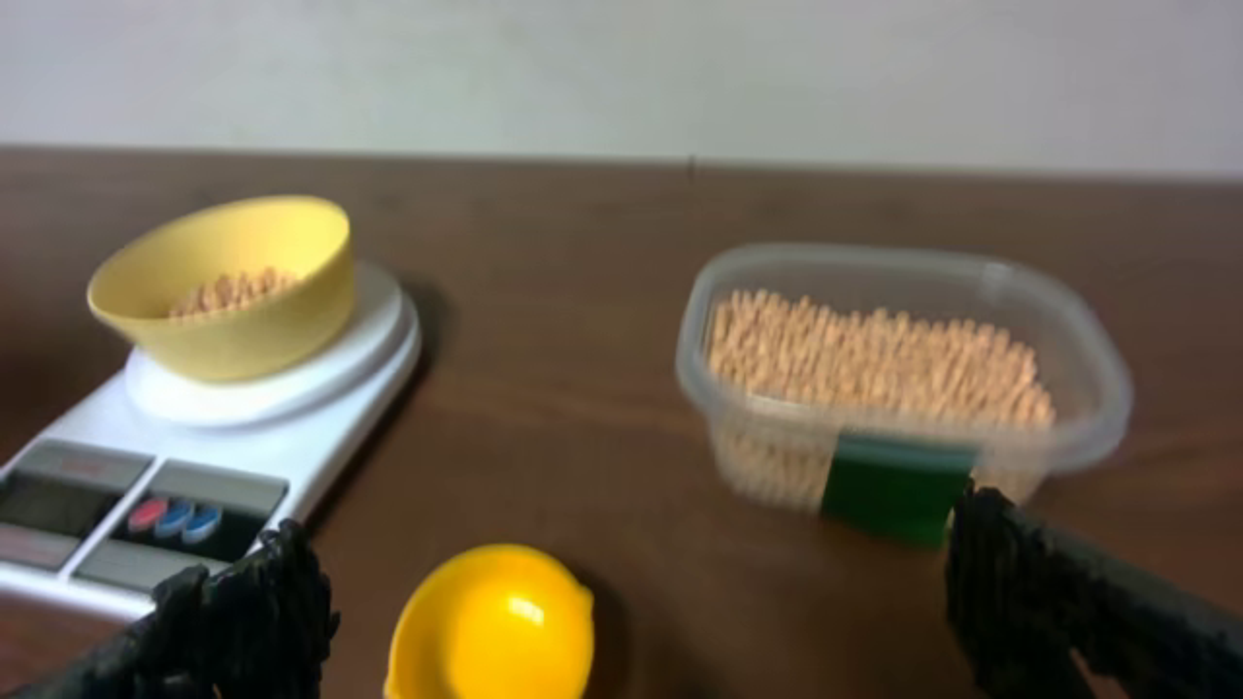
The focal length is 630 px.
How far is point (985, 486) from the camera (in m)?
0.22
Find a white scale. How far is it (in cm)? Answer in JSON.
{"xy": [179, 463], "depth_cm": 28.2}
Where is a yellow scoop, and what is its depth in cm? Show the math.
Pixel: (494, 639)
Edge pixels: (401, 621), (591, 621)
Size in the image = 591 − 401 = 190 px
Actual size ≈ 6.2 cm
Distance from the camera = focal length × actual size ÷ size in the image = 630 × 6.2 ÷ 190 = 20.6 cm
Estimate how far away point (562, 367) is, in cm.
35.5
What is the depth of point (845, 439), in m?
0.21
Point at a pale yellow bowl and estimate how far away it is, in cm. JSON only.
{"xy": [274, 232], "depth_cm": 34.9}
